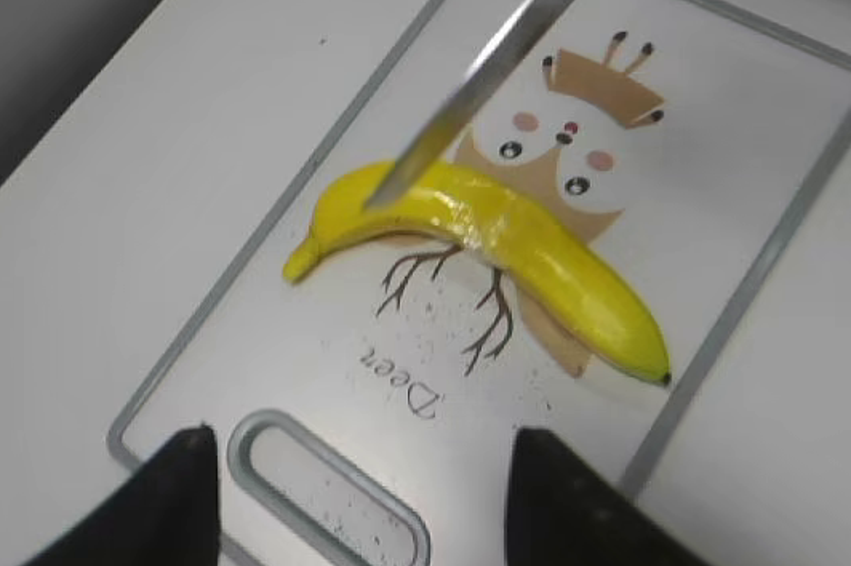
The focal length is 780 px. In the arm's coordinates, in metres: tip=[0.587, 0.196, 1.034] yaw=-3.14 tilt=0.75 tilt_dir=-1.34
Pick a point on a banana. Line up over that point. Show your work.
Banana: pixel (456, 205)
Spot straight below the gripper: (467, 555)
Gap right in the picture ~ 0.003 m
Gap up in the picture ~ 0.152 m
Picture right, in the arm's axes = (cos(yaw), sin(yaw)) = (cos(-3.14), sin(-3.14)) = (-1.000, -0.002)
Picture up, in the arm's axes = (-sin(yaw), cos(yaw)) = (0.002, -1.000)
Move = gap right * picture right + gap up * picture up = 0.003 * (-1.000, -0.002) + 0.152 * (0.002, -1.000) = (-0.003, -0.152) m
Goal = tip + move = (0.587, 0.196) + (-0.003, -0.152) = (0.584, 0.044) m
Length of the move = sqrt((-0.003)**2 + (-0.152)**2) = 0.152 m
Lined up already (within 0.02 m)? 0.152 >= 0.02, so no
